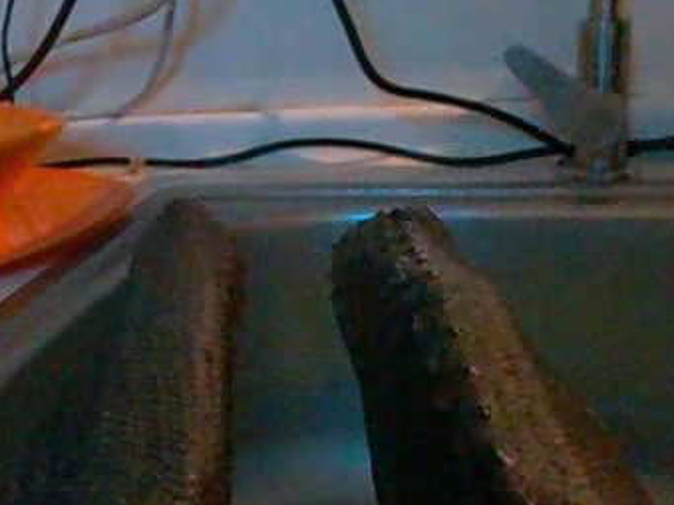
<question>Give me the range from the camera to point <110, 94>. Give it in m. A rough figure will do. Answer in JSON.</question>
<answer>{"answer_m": 0.54}</answer>
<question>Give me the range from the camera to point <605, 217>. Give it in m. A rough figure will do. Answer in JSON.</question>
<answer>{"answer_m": 0.41}</answer>
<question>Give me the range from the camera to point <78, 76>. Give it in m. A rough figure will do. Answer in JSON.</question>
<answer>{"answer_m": 0.54}</answer>
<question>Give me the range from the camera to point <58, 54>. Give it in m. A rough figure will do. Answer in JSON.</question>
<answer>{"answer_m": 0.54}</answer>
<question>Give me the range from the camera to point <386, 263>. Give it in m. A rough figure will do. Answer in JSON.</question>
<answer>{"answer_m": 0.09}</answer>
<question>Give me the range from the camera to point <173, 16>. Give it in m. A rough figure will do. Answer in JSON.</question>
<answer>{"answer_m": 0.52}</answer>
